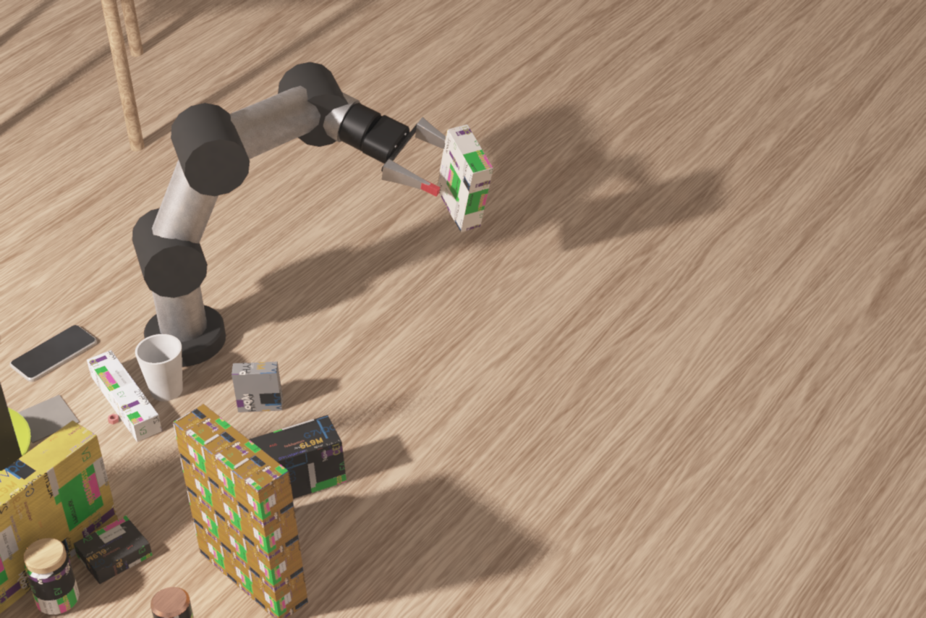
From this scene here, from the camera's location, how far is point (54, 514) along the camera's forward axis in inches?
92.63

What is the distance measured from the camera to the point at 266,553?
2.22m

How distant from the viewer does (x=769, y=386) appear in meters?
2.66

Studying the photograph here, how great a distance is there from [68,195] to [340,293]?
0.65m

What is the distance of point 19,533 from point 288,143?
3.927 ft

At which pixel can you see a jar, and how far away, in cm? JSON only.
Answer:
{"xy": [51, 576], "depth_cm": 228.2}

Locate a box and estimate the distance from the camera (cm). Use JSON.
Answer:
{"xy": [113, 549], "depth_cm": 239.3}

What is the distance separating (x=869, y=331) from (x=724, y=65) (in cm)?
89.3

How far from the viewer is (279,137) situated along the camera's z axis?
2.68 metres

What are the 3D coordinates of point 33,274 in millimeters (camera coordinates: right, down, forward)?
(-790, -63, 2963)

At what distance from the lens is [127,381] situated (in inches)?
105.05

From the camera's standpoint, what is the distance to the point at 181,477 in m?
2.54

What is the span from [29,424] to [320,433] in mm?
521

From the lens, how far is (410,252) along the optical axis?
9.752 feet

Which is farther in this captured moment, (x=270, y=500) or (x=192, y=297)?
(x=192, y=297)

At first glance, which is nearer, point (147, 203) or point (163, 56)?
point (147, 203)

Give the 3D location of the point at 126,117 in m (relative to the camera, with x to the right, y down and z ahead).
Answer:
(-0.671, -0.382, 3.216)

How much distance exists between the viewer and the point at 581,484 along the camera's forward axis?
250.1 cm

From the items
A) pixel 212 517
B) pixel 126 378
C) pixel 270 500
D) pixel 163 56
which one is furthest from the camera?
pixel 163 56
